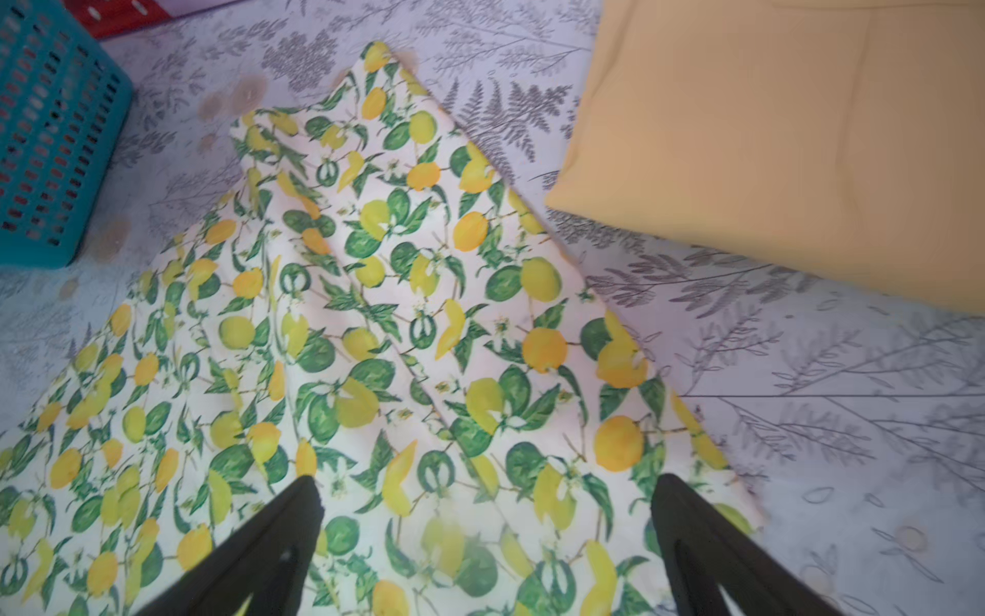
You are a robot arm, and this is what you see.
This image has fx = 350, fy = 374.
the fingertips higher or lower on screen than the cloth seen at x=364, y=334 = Lower.
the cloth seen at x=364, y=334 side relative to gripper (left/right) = Left.
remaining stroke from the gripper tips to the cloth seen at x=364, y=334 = 12 centimeters.
